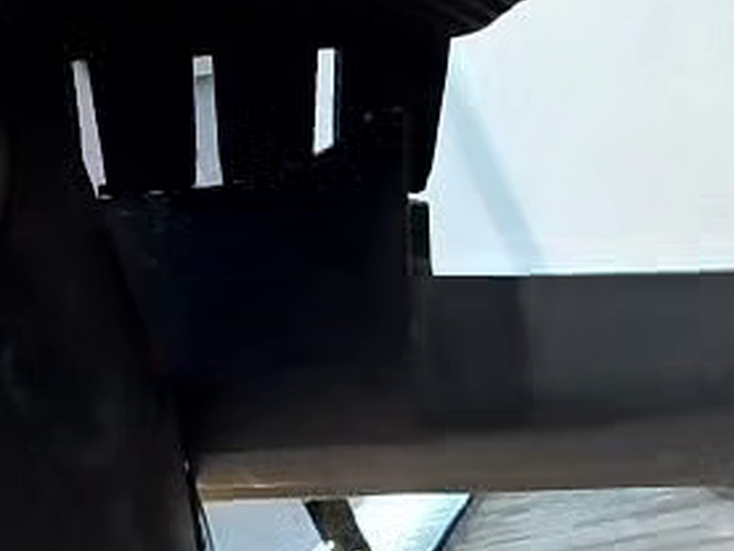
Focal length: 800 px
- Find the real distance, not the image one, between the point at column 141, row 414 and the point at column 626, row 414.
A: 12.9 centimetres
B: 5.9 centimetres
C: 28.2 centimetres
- B
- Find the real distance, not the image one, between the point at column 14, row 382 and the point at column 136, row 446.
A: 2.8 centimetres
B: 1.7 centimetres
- B
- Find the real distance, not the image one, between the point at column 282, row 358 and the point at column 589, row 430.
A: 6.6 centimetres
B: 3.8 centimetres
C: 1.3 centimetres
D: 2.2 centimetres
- B
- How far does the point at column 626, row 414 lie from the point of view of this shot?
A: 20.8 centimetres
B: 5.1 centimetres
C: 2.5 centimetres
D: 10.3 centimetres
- D
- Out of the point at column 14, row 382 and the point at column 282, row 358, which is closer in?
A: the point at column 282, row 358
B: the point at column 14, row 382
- B
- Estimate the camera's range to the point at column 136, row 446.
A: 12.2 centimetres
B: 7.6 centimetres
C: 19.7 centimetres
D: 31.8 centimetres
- B
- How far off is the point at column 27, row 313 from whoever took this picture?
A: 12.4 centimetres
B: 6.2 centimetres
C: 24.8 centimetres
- B
